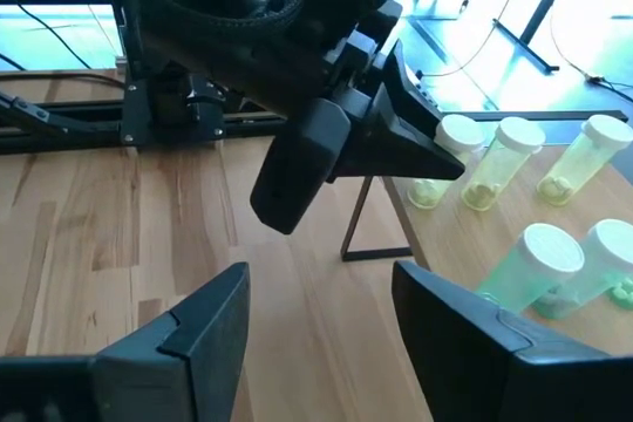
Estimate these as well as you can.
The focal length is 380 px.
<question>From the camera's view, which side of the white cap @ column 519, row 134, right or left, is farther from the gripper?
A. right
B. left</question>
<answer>A.</answer>
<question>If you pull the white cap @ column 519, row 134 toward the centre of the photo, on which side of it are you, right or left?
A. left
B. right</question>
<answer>A.</answer>
